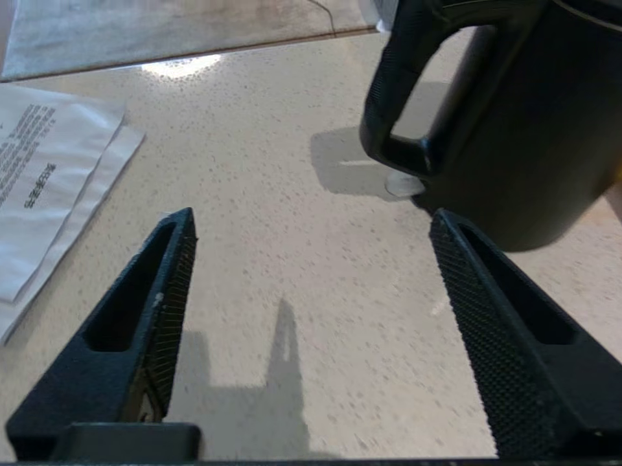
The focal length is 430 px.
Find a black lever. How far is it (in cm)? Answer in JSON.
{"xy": [571, 408], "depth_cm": 7.1}
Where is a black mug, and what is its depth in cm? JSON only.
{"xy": [569, 96], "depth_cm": 21.6}
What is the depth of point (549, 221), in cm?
30.0
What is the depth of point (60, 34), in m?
1.763
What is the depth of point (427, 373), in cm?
28.6
